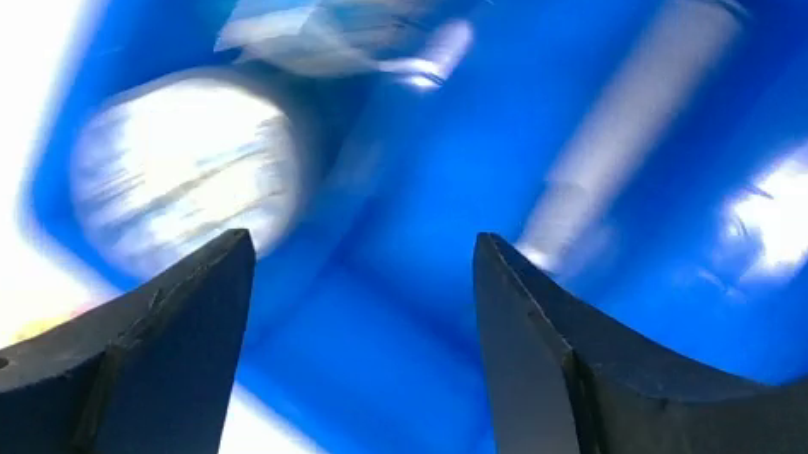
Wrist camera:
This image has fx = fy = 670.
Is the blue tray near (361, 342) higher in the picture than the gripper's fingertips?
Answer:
no
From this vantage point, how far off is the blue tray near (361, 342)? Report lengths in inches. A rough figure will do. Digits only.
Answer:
10
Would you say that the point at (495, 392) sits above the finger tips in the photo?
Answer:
no
